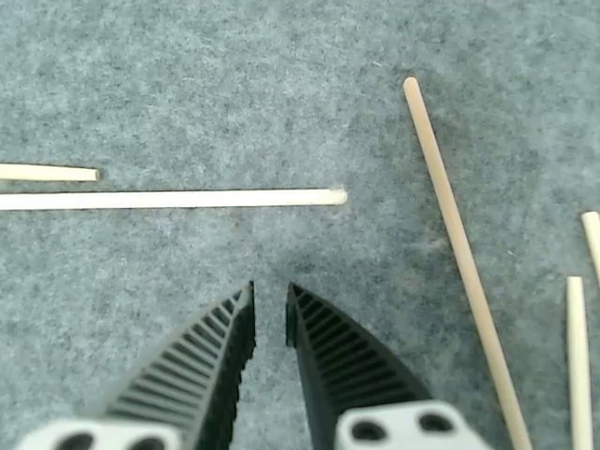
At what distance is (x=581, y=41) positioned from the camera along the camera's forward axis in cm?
19.1

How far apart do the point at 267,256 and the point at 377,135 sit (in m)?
0.072

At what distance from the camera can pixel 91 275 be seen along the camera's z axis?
0.593 feet

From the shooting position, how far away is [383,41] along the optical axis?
0.191m

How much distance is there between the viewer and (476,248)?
0.609 feet

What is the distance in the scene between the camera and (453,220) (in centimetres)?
18.3

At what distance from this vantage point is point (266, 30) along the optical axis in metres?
0.189

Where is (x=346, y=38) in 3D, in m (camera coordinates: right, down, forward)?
(0.022, -0.083, 0.189)

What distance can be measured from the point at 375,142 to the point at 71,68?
0.138m

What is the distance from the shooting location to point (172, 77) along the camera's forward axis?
0.613 feet

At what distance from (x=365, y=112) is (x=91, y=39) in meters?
0.126

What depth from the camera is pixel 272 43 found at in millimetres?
189

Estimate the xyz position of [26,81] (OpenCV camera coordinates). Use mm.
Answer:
(-119, -64, 186)

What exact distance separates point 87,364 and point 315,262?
10.5cm

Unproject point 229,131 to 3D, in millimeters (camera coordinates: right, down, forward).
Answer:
(-30, -41, 184)

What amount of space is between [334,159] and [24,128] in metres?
0.135

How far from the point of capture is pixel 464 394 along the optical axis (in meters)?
0.181

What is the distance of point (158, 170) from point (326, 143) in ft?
0.241
